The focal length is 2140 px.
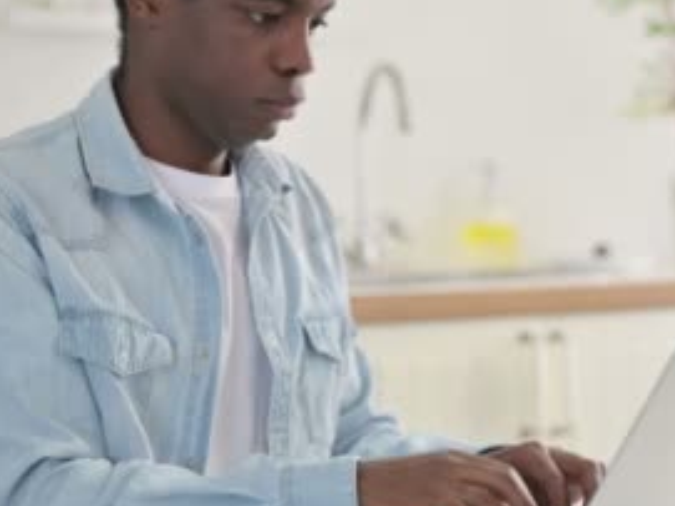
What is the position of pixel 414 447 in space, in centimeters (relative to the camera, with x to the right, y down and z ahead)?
(6, 16, 178)

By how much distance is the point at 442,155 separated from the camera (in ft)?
13.0

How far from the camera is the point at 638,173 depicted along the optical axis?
4.24 m

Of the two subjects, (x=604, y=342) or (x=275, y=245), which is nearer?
(x=275, y=245)

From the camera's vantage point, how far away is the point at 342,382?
6.02 feet

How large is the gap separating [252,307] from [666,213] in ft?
8.66

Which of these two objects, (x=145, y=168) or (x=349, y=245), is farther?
(x=349, y=245)

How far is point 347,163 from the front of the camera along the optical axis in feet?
12.6

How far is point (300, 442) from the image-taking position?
1731 mm

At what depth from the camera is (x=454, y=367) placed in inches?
123

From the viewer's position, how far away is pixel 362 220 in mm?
3809

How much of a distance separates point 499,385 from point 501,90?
1.00m

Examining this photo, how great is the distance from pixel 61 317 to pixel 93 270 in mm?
61

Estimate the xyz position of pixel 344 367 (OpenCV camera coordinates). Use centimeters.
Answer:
(1, 10, 184)

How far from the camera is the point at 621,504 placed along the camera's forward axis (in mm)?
1302

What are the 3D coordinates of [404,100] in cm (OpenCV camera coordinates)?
(12, -27, 387)

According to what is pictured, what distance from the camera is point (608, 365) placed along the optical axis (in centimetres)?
333

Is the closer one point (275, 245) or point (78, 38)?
point (275, 245)

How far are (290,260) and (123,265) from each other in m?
0.21

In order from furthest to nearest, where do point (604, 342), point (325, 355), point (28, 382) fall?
point (604, 342)
point (325, 355)
point (28, 382)

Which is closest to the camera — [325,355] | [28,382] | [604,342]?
[28,382]

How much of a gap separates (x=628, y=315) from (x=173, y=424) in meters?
1.80

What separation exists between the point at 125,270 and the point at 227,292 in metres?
0.12
